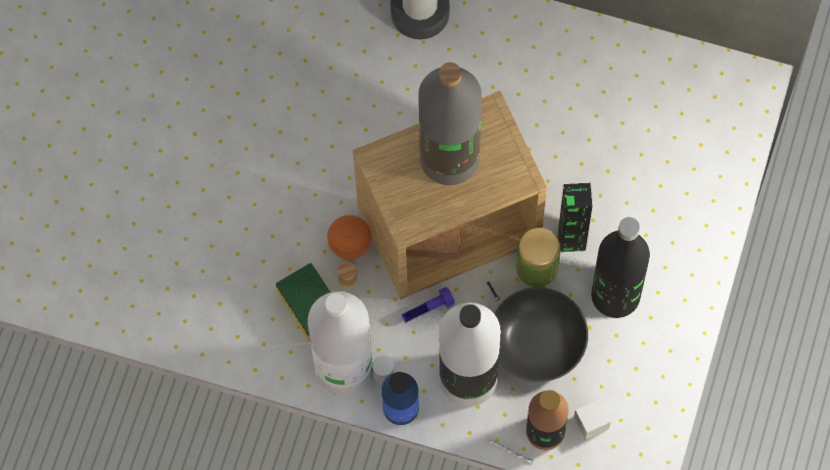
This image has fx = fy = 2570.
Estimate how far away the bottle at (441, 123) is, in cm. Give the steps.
True span ≈ 8.5 cm
Opposite edges: (419, 123), (480, 123)
Apparent span = 480 - 419 = 61 px
Distance = focal length · true span / apparent span = 2570 · 8.5 / 61 = 358.1 cm
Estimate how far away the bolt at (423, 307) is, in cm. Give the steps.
True span ≈ 8.4 cm
Opposite edges: (402, 319), (451, 294)
Apparent span = √((451 - 402)² + (319 - 294)²) = 55 px
Distance = focal length · true span / apparent span = 2570 · 8.4 / 55 = 392.5 cm
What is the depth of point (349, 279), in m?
3.925
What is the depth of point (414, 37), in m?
4.088
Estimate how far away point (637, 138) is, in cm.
403.4
